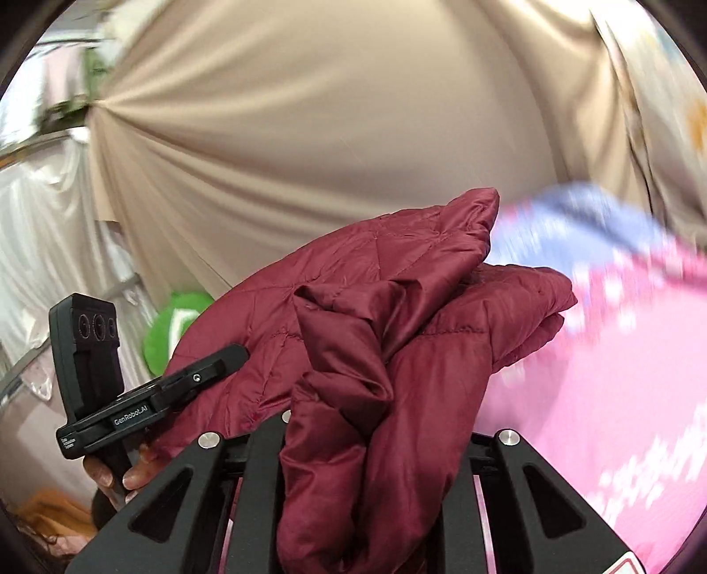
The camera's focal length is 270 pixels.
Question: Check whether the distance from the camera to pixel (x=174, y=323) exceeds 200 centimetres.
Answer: No

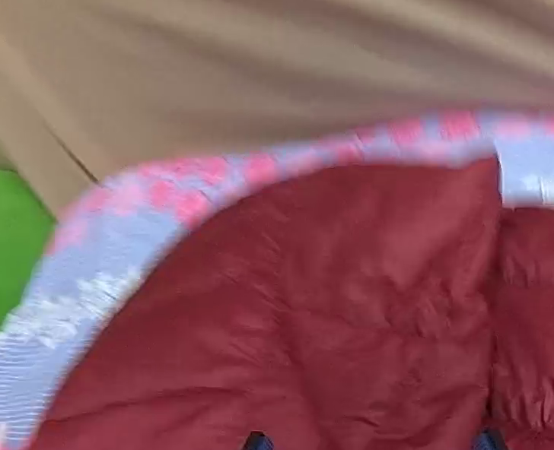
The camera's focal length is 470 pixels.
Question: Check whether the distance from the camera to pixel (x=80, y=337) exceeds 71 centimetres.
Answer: No

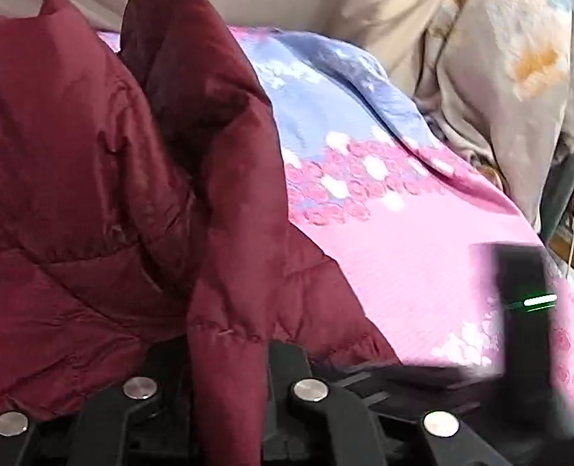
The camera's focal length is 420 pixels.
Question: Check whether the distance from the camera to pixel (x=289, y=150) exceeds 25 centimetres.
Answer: Yes

